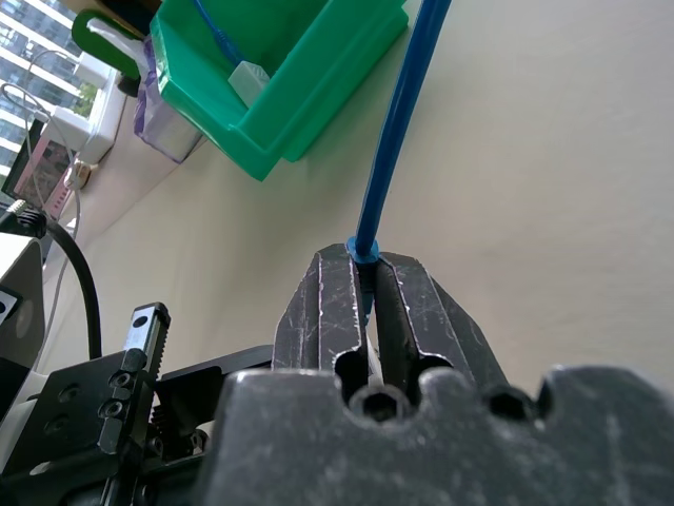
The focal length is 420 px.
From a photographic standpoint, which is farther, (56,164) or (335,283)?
(56,164)

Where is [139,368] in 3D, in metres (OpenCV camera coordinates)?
(-0.060, 0.036, 0.131)

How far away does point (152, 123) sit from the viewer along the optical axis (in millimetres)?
357

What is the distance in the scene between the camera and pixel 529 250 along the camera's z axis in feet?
0.429

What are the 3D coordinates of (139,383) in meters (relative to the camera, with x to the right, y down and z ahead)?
(-0.059, 0.040, 0.127)

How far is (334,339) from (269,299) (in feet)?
0.528

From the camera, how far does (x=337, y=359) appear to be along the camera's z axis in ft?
0.202

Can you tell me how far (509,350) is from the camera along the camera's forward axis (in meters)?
0.124

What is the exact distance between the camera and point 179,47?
27.1 centimetres

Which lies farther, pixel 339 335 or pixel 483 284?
pixel 483 284

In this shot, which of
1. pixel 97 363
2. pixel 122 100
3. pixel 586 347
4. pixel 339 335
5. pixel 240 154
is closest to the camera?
pixel 339 335

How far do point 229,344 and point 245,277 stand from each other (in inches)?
1.55

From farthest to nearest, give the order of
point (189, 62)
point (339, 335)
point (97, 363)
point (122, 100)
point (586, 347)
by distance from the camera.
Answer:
point (122, 100)
point (189, 62)
point (97, 363)
point (586, 347)
point (339, 335)

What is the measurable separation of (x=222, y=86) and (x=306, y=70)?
3.53 inches

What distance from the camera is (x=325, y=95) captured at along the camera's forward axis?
22.2 cm

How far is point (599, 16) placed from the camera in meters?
0.141

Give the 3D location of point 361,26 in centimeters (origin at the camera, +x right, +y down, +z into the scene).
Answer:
(1.6, -11.2, 20.4)

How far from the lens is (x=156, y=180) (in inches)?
16.85

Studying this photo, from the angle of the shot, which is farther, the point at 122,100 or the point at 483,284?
the point at 122,100

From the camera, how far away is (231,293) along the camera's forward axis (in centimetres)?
25.1

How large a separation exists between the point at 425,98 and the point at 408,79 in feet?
0.428

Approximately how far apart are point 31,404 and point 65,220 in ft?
2.240

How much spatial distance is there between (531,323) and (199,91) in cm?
20.9
